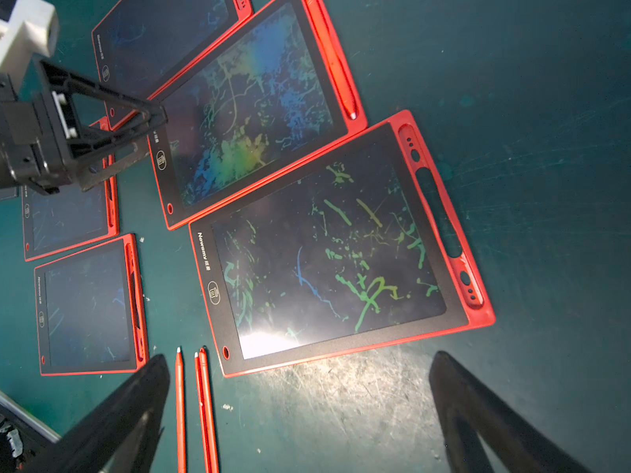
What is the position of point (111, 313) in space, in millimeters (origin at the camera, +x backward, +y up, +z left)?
(-305, -86, 247)

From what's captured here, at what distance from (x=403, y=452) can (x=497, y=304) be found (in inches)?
4.58

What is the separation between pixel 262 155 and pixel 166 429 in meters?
0.28

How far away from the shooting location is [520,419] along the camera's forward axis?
0.07m

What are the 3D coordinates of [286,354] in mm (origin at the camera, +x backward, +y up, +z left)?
(-229, -92, 25)

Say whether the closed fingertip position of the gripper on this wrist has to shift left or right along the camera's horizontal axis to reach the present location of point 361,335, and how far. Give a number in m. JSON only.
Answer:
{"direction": "right", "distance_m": 0.041}

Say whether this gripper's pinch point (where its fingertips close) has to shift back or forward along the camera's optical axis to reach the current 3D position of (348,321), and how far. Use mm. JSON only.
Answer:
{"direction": "forward", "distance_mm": 113}

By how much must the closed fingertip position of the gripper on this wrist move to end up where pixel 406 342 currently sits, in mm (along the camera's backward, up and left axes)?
(-100, -24, -71)

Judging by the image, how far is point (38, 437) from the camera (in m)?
0.35

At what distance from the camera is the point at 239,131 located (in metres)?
0.24

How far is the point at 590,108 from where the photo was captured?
0.538 ft

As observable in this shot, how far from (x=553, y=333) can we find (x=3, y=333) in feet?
2.29

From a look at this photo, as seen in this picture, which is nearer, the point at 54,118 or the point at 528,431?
the point at 528,431

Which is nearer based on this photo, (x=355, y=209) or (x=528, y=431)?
(x=528, y=431)

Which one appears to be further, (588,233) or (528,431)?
(588,233)

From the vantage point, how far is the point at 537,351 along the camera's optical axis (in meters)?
0.17

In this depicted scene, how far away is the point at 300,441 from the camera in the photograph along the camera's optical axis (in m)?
0.23

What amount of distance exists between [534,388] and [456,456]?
0.410ft

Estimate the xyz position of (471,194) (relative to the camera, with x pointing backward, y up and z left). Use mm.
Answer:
(-184, 27, -102)

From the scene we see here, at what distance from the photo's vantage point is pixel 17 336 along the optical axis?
38.8 cm

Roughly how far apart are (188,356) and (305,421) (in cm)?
13.2

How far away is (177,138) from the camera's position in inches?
10.70

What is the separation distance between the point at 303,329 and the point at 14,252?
0.51m

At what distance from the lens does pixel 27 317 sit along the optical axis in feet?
1.24

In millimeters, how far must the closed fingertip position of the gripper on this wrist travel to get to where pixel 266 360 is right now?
153
